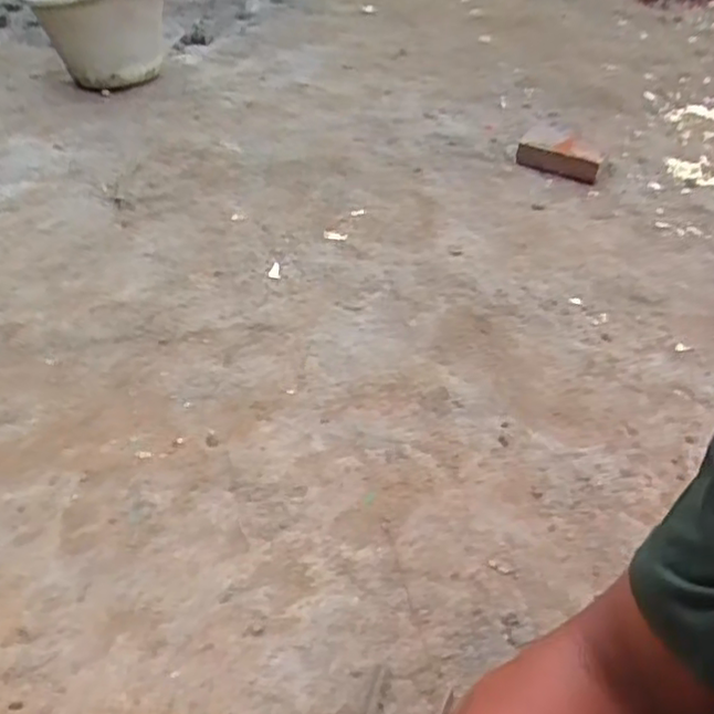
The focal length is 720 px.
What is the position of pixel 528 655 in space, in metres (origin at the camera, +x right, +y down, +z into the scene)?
(0.097, 0.168, 0.407)

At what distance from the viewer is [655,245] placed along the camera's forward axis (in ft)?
3.71

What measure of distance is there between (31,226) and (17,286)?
15.2cm

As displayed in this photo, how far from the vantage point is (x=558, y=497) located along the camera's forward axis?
78.4 cm

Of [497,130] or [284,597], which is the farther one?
[497,130]

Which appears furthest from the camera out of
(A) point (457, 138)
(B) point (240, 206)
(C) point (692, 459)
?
(A) point (457, 138)

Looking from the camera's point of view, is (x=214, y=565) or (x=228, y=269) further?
(x=228, y=269)

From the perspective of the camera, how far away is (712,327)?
993 millimetres

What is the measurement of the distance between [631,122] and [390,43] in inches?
22.71

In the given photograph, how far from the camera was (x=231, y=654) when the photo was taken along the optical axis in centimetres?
66.1

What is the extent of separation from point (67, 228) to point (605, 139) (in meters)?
0.92

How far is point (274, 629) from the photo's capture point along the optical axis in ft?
2.23

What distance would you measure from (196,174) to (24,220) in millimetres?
283

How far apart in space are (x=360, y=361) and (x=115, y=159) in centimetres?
62.8

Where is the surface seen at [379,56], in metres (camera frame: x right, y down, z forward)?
(0.050, -0.661, 1.593)

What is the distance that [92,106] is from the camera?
1.44 m

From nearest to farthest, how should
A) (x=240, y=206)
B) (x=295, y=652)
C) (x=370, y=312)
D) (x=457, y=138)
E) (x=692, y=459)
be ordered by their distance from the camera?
(x=295, y=652)
(x=692, y=459)
(x=370, y=312)
(x=240, y=206)
(x=457, y=138)

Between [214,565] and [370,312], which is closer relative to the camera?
[214,565]

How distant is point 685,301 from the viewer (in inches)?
40.72

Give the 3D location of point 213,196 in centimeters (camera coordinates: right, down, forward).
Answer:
(-23.8, -26.7, 120.1)

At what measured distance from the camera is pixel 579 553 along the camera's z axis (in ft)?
2.41

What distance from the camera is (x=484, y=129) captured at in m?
1.38

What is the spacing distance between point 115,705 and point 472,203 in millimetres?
889
